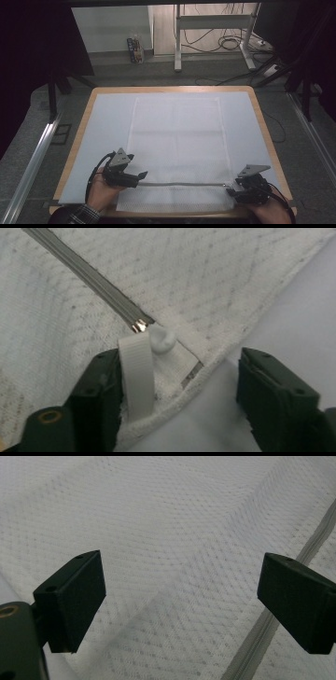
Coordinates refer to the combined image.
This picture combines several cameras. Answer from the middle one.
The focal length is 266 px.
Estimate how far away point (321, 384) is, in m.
0.12
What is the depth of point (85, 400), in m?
0.07
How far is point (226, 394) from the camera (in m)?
0.11
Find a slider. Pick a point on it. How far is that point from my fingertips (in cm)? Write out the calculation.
Where the fingertips would meet: at (178, 369), depth ~ 11.2 cm
Slider: at (162, 339), depth ~ 10.8 cm
Forward = object depth - fingertip depth = 10.8 - 11.2 = -0.4 cm
Right of the fingertips ~ -0.7 cm
Down from the fingertips ~ -1.3 cm
Distance = sqrt(forward**2 + right**2 + down**2) = sqrt((-0.4)**2 + (-0.7)**2 + (-1.3)**2) = 1.5 cm
